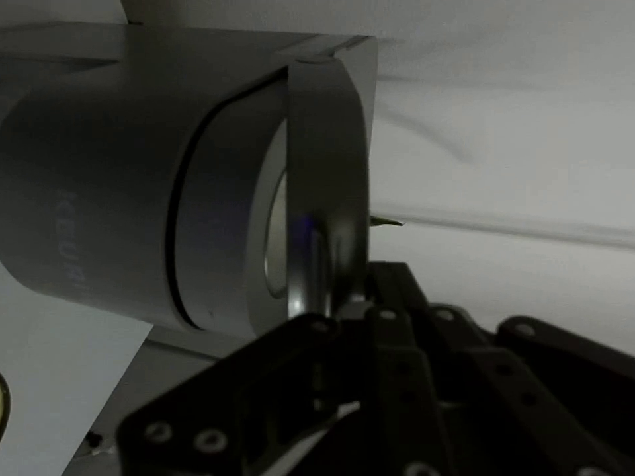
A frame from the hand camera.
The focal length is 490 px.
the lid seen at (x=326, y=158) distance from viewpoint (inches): 6.5
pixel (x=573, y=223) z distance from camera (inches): 29.2
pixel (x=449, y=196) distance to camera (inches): 30.3
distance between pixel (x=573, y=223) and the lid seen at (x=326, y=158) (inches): 27.3
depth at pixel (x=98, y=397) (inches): 25.0
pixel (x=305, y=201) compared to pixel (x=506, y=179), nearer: pixel (x=305, y=201)
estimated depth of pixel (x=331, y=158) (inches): 6.5
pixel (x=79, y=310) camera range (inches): 22.3
